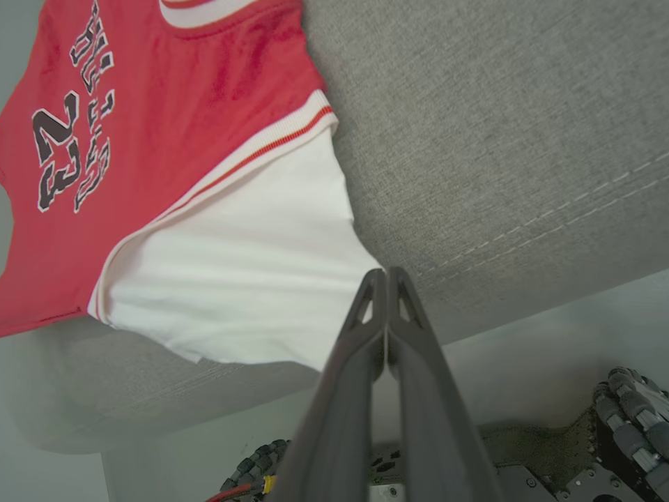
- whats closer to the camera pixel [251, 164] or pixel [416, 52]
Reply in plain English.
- The nearer to the camera, of pixel [251, 164] and pixel [416, 52], is pixel [416, 52].
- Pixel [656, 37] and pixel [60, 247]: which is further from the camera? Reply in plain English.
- Given pixel [656, 37] and pixel [60, 247], the farther one from the lens is pixel [60, 247].
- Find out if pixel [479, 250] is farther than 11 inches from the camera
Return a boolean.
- False
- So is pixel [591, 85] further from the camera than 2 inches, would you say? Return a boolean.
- True
